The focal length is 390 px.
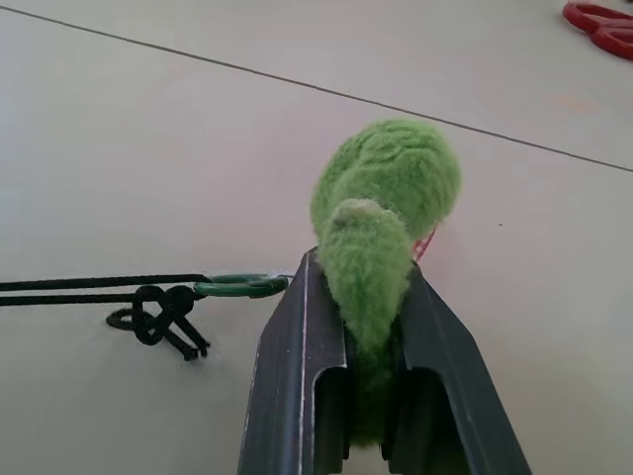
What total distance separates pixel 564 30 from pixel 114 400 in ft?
1.427

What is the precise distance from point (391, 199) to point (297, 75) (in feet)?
0.543

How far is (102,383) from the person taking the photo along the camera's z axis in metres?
0.100

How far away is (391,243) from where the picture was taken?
6.8 centimetres

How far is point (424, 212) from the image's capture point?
0.265ft

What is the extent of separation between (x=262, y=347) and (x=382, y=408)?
0.071 feet

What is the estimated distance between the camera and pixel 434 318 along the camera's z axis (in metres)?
0.066

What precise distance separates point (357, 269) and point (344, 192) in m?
0.023

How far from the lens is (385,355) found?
0.207 feet

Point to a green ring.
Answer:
(242,285)

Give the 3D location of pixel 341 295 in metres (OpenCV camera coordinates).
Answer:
(0.005, 0.010, 0.066)

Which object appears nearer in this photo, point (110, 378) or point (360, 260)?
point (360, 260)

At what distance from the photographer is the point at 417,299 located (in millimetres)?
70

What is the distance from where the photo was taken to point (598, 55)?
31.9cm

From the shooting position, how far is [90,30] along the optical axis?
8.64 inches

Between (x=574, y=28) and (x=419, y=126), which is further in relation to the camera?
(x=574, y=28)

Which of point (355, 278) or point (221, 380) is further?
point (221, 380)

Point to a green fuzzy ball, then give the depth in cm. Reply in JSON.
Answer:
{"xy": [386, 187], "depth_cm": 7.9}

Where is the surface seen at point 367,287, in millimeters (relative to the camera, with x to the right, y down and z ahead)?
(9, 8, 64)
